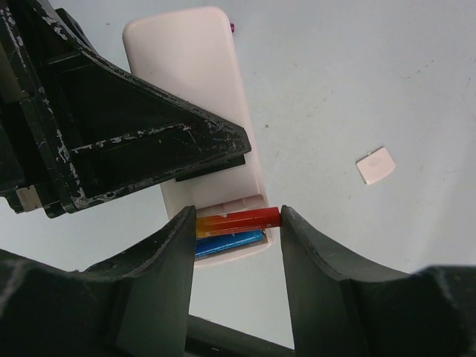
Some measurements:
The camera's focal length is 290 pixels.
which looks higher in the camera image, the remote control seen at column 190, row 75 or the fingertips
The remote control seen at column 190, row 75.
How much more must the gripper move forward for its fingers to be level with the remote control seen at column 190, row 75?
5.1 centimeters.
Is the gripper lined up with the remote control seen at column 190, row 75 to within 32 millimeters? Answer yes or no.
No.
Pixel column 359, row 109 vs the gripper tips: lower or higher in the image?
Higher.
